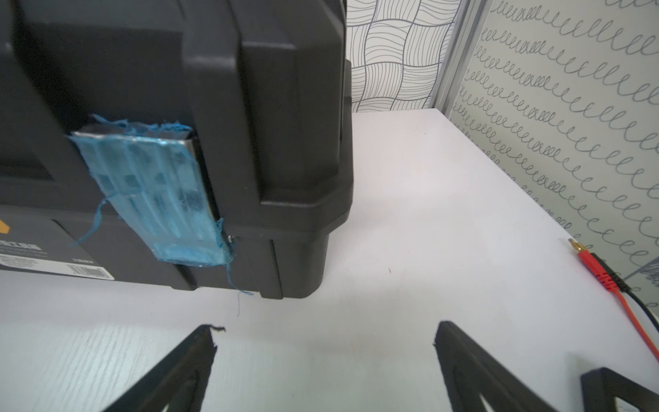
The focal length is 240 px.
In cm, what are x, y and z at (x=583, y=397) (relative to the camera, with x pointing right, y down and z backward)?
(16.4, 11.6, -16.0)

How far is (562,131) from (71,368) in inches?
19.46

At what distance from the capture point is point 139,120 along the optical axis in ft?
0.30

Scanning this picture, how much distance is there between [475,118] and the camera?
16.11 inches

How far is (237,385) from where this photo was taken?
15.2 cm

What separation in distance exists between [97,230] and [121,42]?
10.6 cm

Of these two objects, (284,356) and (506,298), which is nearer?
(284,356)

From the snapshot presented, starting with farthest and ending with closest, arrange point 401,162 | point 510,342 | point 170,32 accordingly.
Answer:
point 401,162 → point 510,342 → point 170,32

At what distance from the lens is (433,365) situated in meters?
0.17

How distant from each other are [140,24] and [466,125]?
0.47m

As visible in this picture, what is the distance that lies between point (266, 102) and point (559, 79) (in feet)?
1.19

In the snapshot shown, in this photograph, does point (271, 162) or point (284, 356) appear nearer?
point (271, 162)

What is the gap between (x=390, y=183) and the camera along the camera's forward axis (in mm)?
298

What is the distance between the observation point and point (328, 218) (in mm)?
112

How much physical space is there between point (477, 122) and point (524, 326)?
1.056 feet

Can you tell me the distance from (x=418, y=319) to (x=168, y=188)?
0.19 metres

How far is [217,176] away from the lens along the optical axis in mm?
94

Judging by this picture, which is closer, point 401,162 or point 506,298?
point 506,298

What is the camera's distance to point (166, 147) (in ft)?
0.29

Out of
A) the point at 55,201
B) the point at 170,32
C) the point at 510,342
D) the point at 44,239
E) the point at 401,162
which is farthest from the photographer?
the point at 401,162

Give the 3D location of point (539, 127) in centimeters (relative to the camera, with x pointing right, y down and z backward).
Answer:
(26.7, -9.3, -30.8)

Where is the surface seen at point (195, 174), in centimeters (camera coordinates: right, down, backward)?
(-5.3, -1.2, -9.3)

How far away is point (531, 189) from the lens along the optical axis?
12.89 inches
